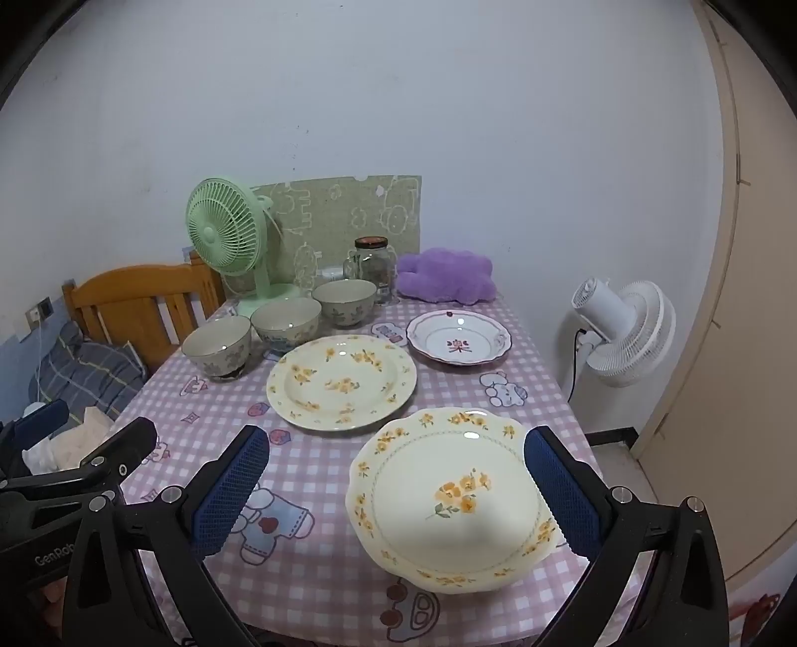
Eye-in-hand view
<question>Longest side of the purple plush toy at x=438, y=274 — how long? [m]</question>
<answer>0.210</answer>
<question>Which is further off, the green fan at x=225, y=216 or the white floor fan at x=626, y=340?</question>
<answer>white floor fan</answer>
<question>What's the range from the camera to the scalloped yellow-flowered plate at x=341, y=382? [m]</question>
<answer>0.431</answer>
